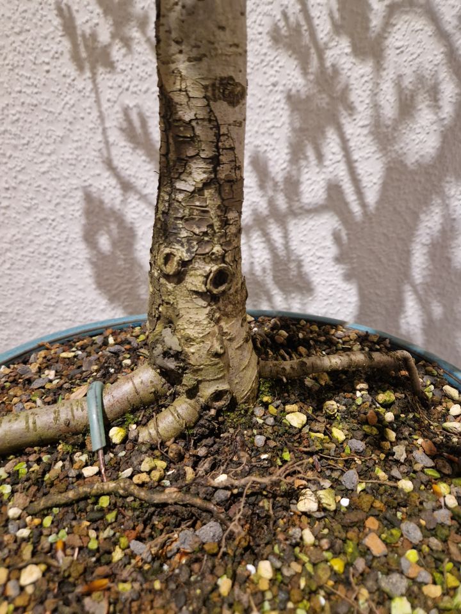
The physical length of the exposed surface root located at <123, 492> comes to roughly 75mm.
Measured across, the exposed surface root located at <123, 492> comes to 7mm.
